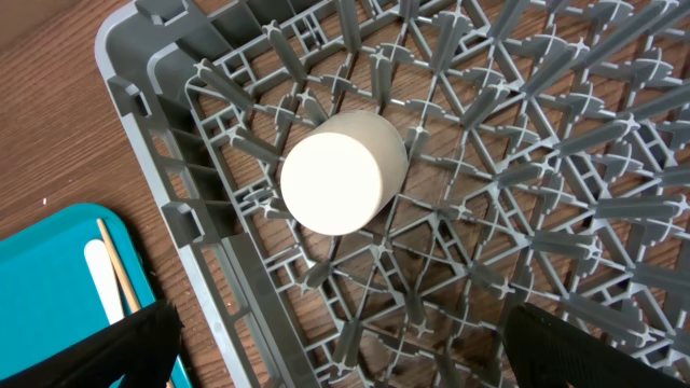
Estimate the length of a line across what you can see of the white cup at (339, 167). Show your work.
Physical span ~ 5.3 cm
Edges: (309, 137), (379, 208)
Apparent span = sqrt((379 - 309)**2 + (208 - 137)**2) = 100 px
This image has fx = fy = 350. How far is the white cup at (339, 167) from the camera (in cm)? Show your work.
Distance = focal length * physical span / apparent span = 350 * 5.3 / 100 = 18.6 cm
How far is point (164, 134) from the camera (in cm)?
25.3
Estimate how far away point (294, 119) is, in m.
0.30
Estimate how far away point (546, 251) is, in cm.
24.8
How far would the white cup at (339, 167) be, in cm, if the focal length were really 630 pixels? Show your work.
Distance = focal length * physical span / apparent span = 630 * 5.3 / 100 = 33.4 cm
